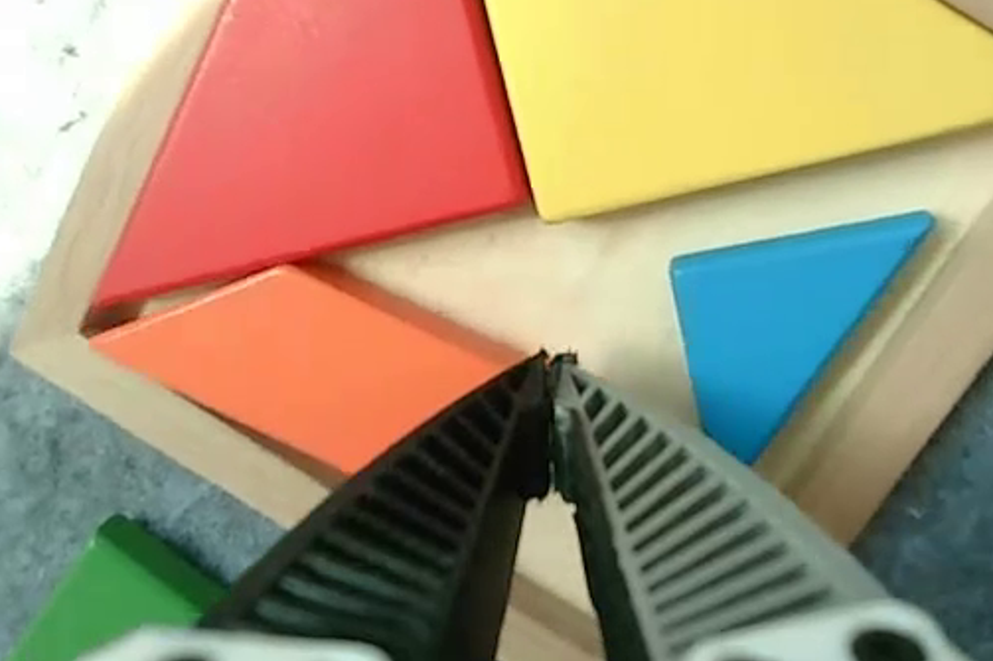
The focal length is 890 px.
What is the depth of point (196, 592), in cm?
14.3
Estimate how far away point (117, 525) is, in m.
0.144
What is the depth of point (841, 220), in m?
0.119
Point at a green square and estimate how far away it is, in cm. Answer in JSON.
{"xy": [131, 581], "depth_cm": 14.1}
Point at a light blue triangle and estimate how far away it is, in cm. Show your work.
Location: (766, 308)
Edge pixels: (717, 248), (842, 342)
Apparent span = √((842 - 717)² + (342 - 248)²) = 156 px
True span ≈ 2.0 cm
Depth = focal length · true span / apparent span = 890 · 2.0 / 156 = 11.4 cm
